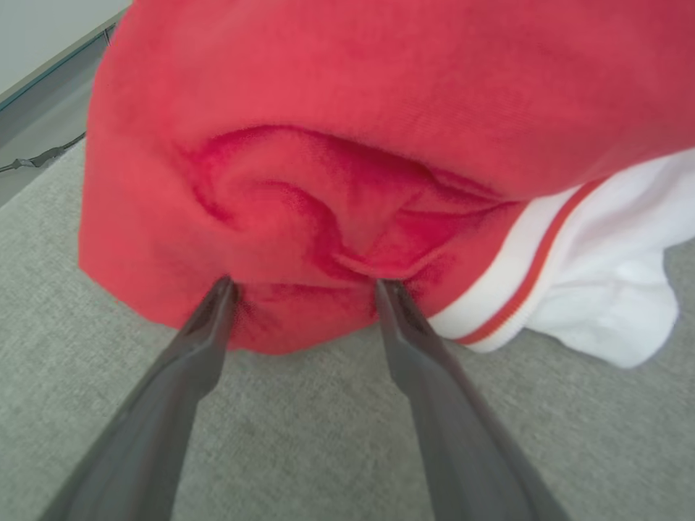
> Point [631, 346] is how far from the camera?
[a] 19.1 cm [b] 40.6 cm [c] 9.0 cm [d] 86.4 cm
[c]
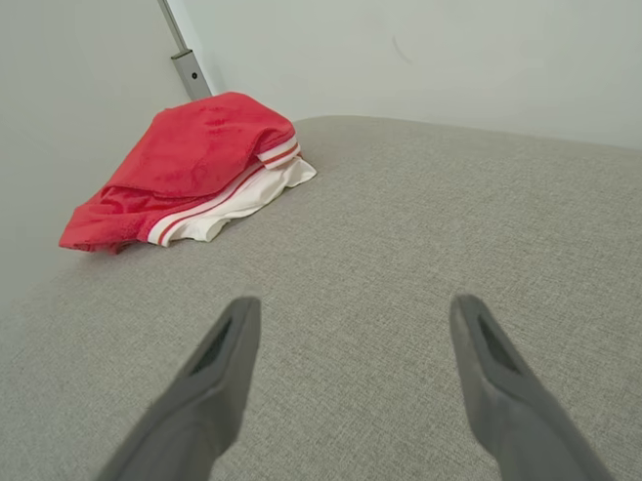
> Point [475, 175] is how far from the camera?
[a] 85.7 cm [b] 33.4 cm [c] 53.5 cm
[b]
